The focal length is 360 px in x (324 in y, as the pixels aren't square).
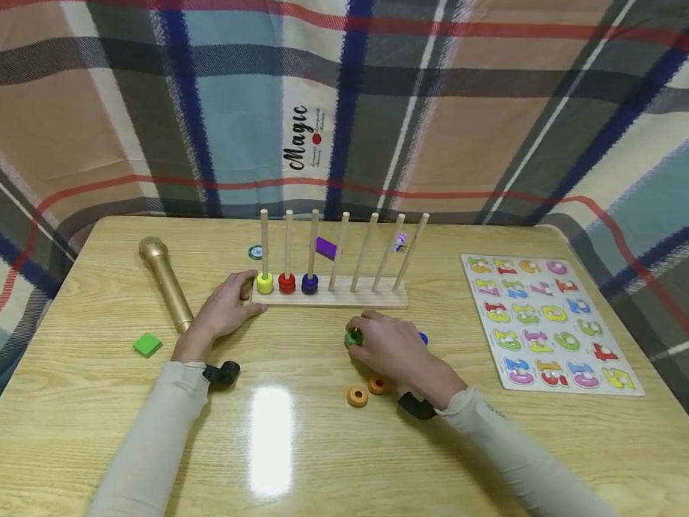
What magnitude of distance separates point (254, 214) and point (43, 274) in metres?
0.389

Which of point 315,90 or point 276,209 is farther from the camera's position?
point 276,209

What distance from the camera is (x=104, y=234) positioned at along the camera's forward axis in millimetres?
659

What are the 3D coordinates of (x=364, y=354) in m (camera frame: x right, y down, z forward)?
(0.028, 0.152, 0.507)

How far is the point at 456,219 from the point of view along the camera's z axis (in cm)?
79.9

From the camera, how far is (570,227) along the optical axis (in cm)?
79.9

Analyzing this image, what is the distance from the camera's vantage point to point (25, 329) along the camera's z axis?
499mm

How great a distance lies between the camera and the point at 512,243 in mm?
782

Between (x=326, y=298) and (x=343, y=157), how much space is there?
28.5cm

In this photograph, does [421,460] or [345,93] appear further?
[345,93]

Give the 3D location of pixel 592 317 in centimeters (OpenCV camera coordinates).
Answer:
(42.8, 11.3, 65.9)

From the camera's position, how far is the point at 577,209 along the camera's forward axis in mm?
744

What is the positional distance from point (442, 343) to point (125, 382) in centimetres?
49.1

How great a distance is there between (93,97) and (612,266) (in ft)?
3.034

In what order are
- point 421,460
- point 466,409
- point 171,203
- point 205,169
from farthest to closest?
point 171,203 → point 205,169 → point 421,460 → point 466,409

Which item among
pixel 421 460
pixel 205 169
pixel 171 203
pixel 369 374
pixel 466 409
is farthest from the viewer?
pixel 171 203

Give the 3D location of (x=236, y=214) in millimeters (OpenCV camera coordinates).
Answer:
(-229, -104, 739)

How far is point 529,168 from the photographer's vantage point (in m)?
0.690

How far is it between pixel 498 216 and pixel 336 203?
0.348 m

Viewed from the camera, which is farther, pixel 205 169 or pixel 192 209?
pixel 192 209

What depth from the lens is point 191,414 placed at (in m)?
0.425

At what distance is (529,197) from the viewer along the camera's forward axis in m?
0.738

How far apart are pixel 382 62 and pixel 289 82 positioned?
0.146 m
